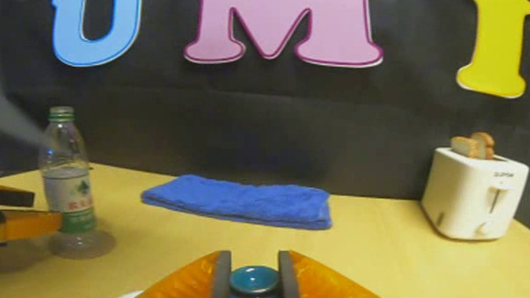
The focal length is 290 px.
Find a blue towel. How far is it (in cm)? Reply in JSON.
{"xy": [290, 206], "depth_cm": 52.0}
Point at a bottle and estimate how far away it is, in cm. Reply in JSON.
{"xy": [61, 153], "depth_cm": 28.8}
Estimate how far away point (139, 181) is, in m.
0.672
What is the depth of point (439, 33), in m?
0.470
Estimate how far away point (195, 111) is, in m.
0.654
